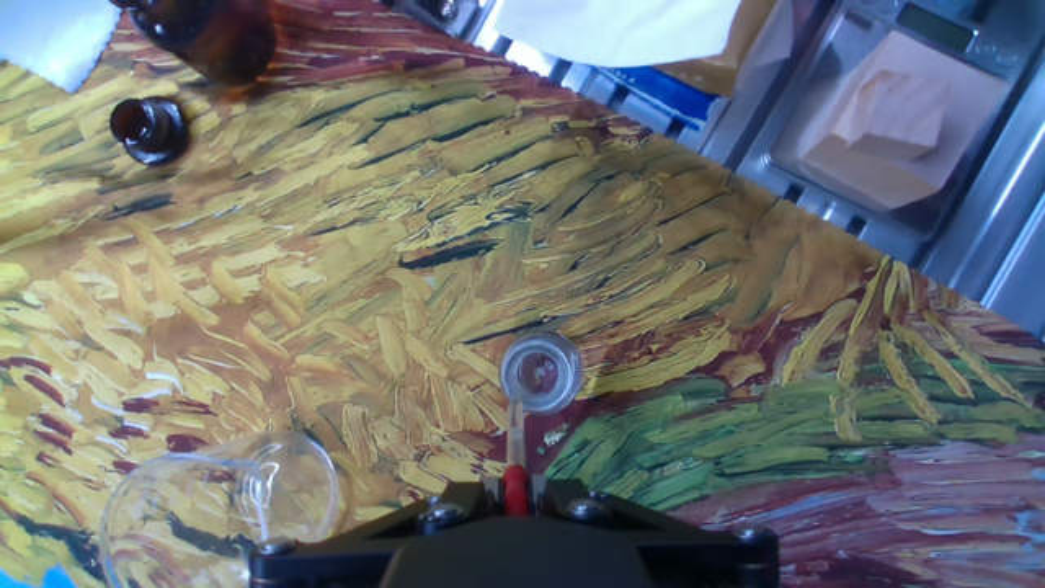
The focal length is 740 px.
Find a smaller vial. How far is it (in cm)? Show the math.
Location: (542, 368)
Endpoints: (500, 374), (582, 374)
Size in the image = 582 − 500 = 82 px
Actual size ≈ 4.2 cm
Depth = focal length × actual size ÷ size in the image = 740 × 4.2 ÷ 82 = 37.9 cm
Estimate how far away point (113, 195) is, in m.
0.481
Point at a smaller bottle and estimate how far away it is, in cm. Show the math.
Location: (147, 121)
Endpoints: (145, 99), (153, 164)
Size in the image = √((153 − 145)² + (164 − 99)²) = 65 px
Actual size ≈ 4.0 cm
Depth = focal length × actual size ÷ size in the image = 740 × 4.0 ÷ 65 = 45.5 cm
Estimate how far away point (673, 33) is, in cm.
34.5
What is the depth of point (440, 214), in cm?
45.9
